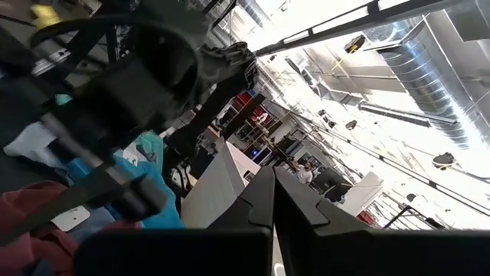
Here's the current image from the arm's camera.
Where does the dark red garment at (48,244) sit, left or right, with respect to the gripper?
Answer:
left
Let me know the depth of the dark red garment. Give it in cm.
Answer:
25.1
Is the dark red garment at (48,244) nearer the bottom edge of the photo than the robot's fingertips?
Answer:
yes
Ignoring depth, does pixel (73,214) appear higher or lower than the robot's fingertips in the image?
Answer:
lower
